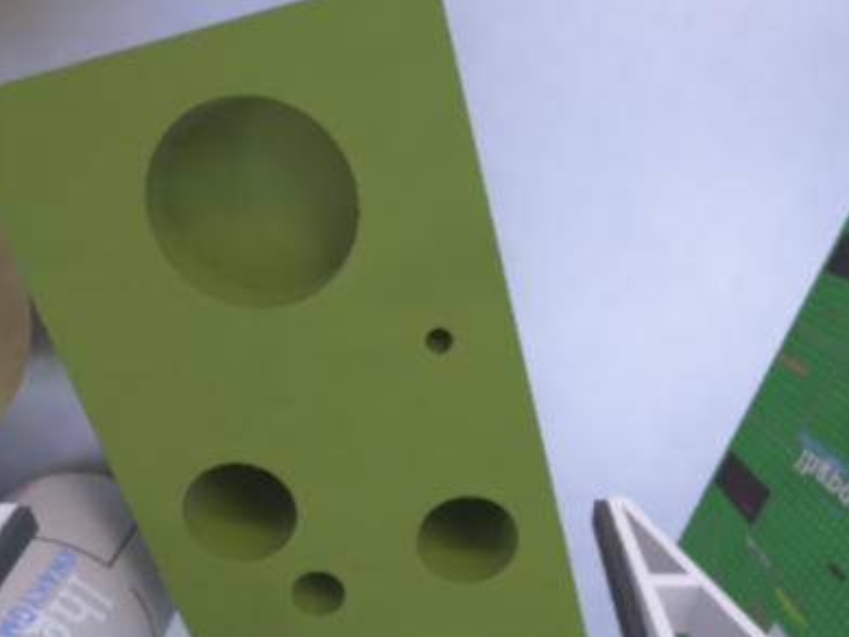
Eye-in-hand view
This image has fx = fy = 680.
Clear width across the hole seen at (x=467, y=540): 1.1 in
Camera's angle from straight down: 17°
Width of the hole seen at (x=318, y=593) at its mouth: 0.6 in
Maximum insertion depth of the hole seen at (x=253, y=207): 0.7 in
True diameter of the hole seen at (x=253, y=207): 1.9 in
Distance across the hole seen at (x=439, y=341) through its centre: 0.3 in
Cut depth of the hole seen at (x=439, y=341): 0.4 in
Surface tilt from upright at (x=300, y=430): 90°
